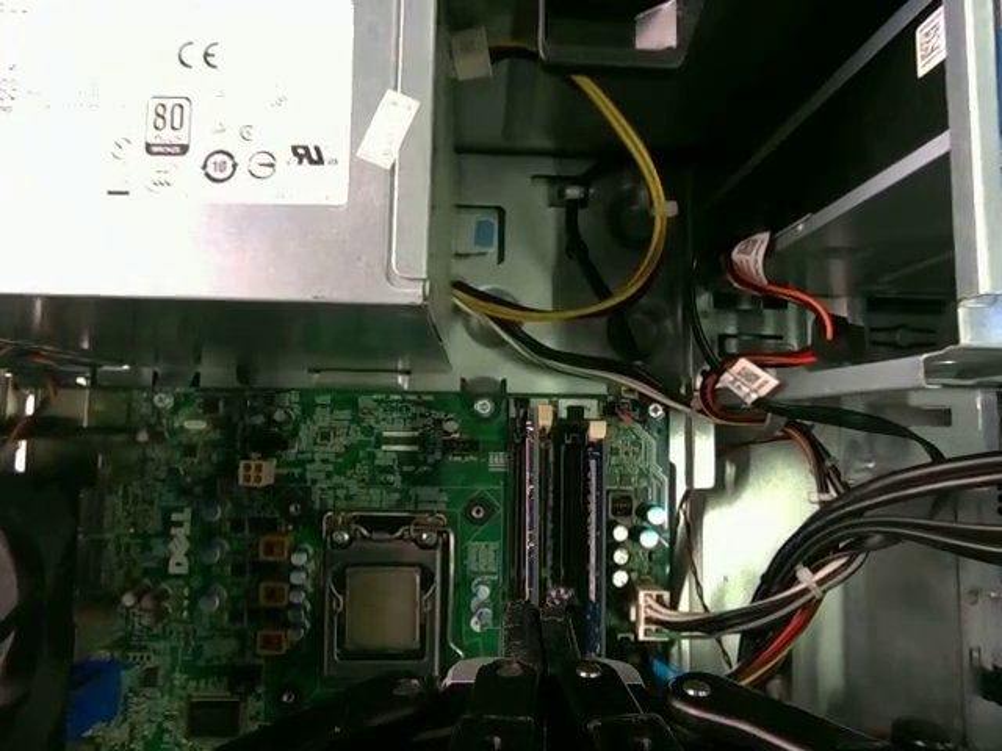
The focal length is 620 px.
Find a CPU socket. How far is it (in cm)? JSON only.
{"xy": [387, 570], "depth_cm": 24.9}
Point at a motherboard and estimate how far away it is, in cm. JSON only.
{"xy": [290, 546], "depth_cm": 25.1}
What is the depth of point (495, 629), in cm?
25.4
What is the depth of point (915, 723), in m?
0.262
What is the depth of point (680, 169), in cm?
27.6
